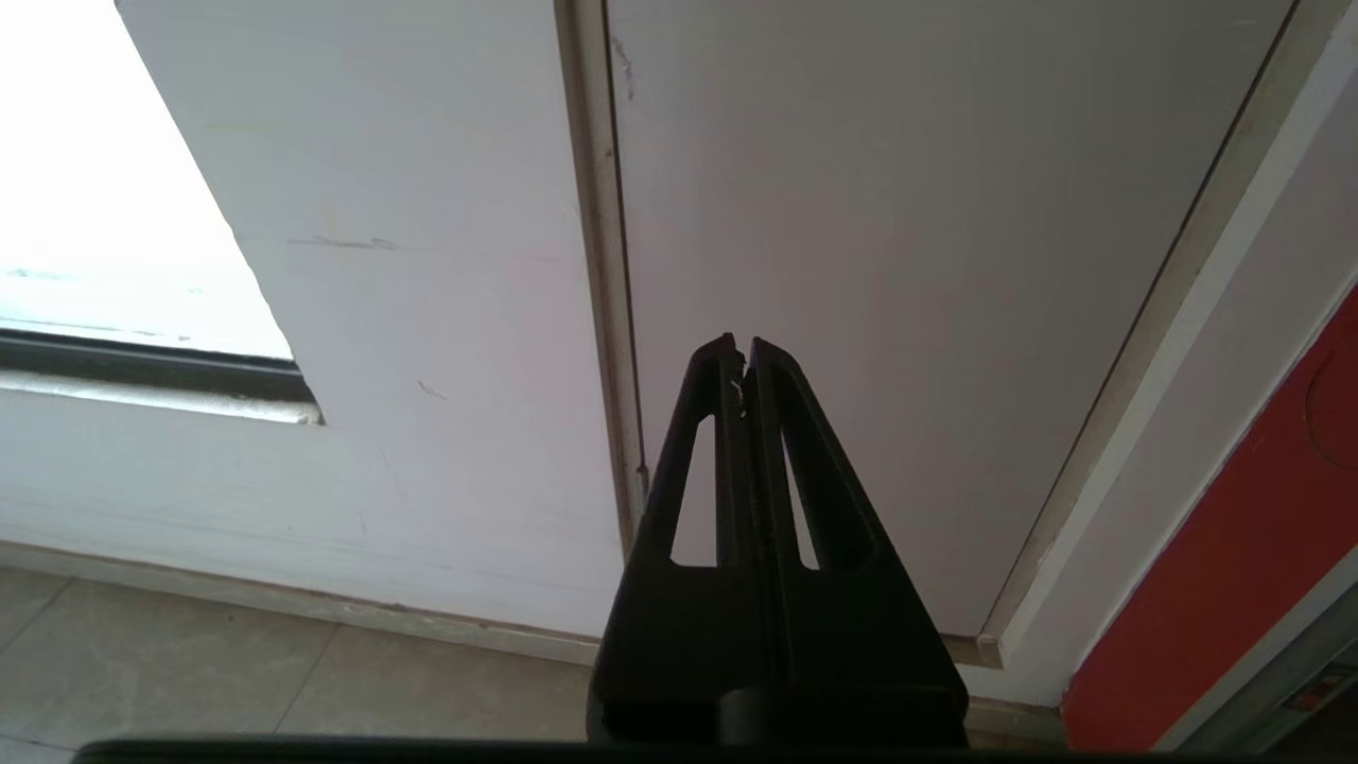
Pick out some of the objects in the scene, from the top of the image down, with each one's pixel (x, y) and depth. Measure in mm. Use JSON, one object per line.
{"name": "white door", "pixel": [956, 219], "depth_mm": 619}
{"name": "window", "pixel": [114, 231], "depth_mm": 878}
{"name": "red panel", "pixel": [1282, 511], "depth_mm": 603}

